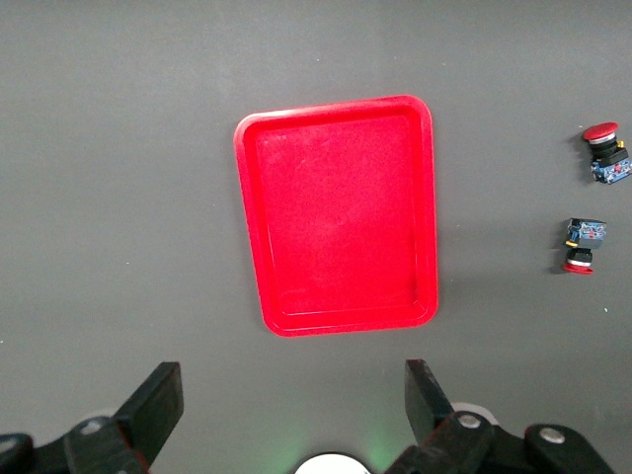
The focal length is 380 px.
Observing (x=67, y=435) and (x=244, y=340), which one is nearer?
(x=67, y=435)

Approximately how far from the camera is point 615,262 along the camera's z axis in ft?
1.880

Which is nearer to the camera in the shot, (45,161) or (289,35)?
(289,35)

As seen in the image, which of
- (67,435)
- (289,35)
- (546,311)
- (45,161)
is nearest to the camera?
(67,435)

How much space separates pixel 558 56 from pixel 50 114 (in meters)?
0.700

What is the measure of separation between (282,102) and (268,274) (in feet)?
0.818

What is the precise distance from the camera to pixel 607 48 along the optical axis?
49.5cm

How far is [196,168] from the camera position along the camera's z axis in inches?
21.80

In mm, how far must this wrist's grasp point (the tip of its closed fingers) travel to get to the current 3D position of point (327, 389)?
520

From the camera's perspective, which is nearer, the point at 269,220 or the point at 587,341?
the point at 269,220

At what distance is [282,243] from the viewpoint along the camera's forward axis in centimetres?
58.0

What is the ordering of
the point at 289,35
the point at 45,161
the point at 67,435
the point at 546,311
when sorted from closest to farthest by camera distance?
1. the point at 67,435
2. the point at 289,35
3. the point at 45,161
4. the point at 546,311

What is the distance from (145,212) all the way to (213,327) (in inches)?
8.26

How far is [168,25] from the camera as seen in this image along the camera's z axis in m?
0.503

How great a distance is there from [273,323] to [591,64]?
567 mm

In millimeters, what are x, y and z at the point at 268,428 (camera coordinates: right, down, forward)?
(-90, 330, 673)

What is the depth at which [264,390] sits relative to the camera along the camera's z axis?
0.653 metres

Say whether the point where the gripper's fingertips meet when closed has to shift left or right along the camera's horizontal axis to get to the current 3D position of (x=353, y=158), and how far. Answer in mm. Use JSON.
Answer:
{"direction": "right", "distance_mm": 58}

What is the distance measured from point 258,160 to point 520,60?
1.239 feet

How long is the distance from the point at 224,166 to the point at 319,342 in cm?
31.3

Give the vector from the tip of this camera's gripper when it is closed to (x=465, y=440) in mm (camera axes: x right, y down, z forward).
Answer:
(48, -11, -67)

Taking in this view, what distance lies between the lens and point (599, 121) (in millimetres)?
520

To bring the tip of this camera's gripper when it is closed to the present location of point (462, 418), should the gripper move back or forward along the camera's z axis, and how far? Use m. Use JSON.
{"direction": "back", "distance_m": 0.057}

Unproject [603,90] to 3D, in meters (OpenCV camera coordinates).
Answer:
(0.382, -0.202, 0.509)

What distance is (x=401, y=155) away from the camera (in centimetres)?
53.9

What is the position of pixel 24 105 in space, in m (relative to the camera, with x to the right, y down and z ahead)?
(-0.417, -0.193, 0.537)

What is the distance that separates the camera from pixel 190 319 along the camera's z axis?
62.0 centimetres
